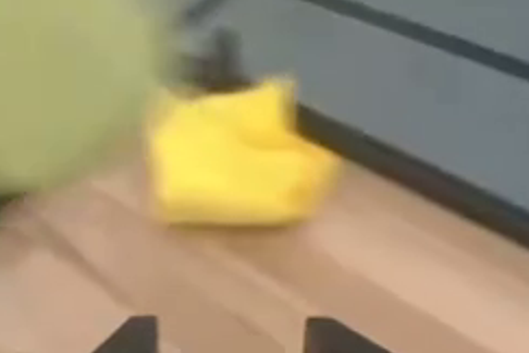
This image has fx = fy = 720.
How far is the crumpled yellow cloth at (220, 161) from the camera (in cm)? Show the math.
True size: about 15.6 cm
Edge pixels: (150, 173), (318, 145)
Size in the image = sqrt((318 - 150)^2 + (173 - 145)^2) = 170 px
Distance = focal length * true size / size in the image = 720 * 15.6 / 170 = 66.1 cm
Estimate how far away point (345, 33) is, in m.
2.131
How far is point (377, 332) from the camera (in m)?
0.538
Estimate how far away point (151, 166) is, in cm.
68.3
